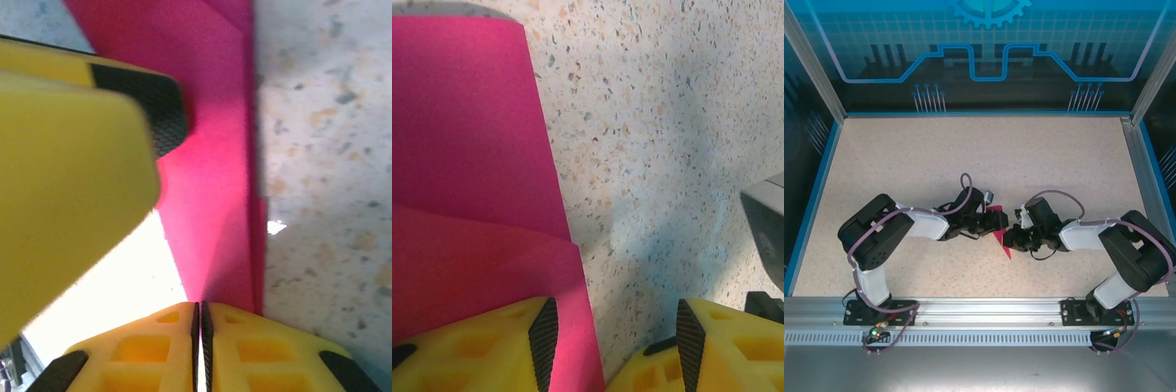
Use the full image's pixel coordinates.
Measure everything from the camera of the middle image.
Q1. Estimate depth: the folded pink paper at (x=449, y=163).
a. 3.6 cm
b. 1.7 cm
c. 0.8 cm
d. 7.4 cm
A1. d. 7.4 cm

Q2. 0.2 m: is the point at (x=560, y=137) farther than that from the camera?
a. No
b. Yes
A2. a. No

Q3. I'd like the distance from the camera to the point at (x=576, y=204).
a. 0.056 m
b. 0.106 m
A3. b. 0.106 m

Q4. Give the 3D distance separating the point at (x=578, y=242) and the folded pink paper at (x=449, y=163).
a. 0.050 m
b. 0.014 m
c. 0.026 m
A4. a. 0.050 m

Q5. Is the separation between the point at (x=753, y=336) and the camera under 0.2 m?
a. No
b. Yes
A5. b. Yes

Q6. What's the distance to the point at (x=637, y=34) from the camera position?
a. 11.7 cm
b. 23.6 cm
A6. a. 11.7 cm

